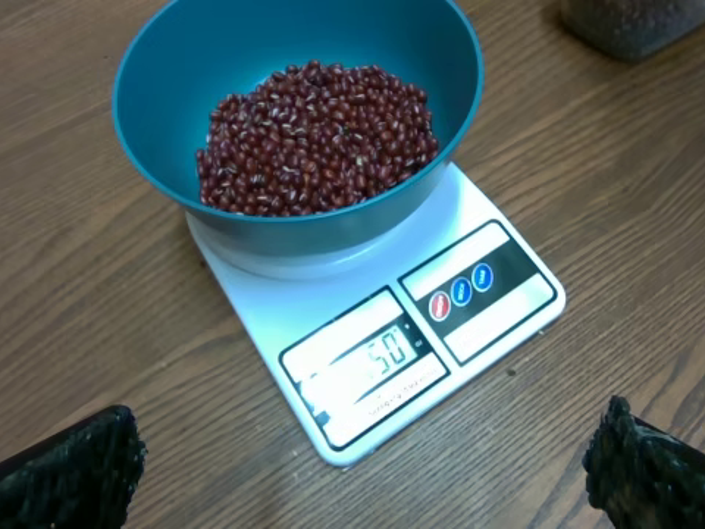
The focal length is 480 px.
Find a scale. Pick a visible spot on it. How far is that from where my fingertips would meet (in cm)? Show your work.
Where the fingertips would meet: at (370, 434), depth ~ 9.5 cm
Scale: at (381, 321), depth ~ 24.6 cm
Ahead = object depth - fingertip depth = 24.6 - 9.5 = 15.1 cm
Right of the fingertips ~ 0.4 cm
Down from the fingertips ~ -0.5 cm
Total distance = sqrt(ahead**2 + right**2 + down**2) = sqrt(15.1**2 + 0.4**2 + (-0.5)**2) = 15.1 cm
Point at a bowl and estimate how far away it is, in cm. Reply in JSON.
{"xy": [212, 44], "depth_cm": 26.1}
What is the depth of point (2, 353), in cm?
26.6
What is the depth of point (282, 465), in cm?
23.4
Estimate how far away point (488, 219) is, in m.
0.269
